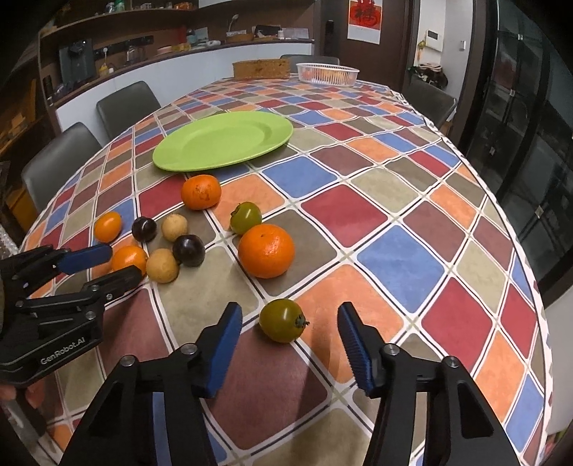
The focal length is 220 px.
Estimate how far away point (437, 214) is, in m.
0.21
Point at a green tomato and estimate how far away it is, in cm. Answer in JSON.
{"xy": [247, 215], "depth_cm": 17.4}
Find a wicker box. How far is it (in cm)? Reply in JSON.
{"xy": [275, 68], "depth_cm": 72.6}
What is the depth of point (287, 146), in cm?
29.7
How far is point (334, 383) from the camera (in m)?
0.12
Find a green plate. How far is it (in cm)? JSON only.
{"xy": [221, 139], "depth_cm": 30.9}
